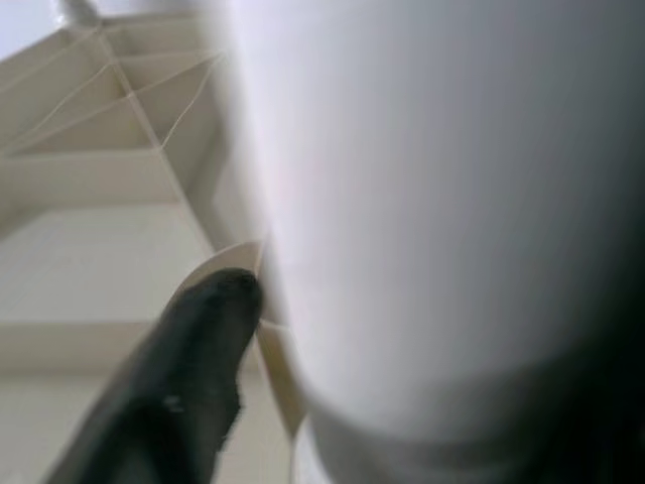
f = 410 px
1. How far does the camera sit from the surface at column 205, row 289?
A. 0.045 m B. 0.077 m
B. 0.077 m
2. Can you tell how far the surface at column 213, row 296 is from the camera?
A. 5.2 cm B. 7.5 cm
B. 7.5 cm
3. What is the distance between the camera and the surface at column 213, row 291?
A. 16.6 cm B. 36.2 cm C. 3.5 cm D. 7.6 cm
D. 7.6 cm
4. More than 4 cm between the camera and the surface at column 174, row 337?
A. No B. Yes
B. Yes
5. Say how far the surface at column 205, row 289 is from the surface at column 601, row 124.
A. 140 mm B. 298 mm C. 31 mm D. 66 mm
D. 66 mm
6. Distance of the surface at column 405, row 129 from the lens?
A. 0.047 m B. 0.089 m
A. 0.047 m
